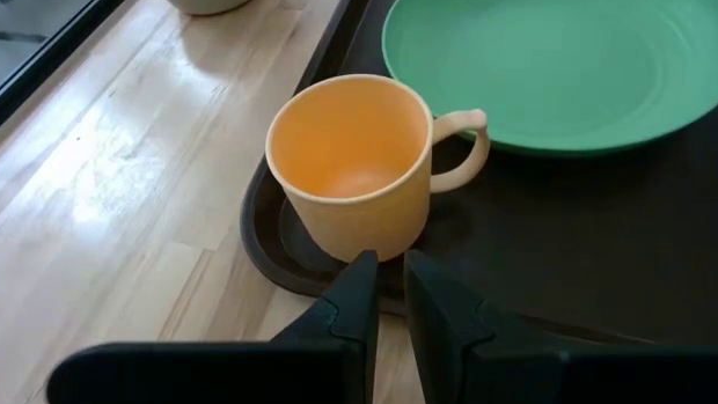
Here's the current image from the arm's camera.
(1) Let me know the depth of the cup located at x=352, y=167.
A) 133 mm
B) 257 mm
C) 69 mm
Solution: B) 257 mm
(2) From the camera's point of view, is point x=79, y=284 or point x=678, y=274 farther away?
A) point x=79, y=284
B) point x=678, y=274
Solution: A) point x=79, y=284
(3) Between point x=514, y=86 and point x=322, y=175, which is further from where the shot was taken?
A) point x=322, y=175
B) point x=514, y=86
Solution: B) point x=514, y=86
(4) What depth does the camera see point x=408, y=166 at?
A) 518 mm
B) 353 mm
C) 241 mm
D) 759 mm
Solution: C) 241 mm
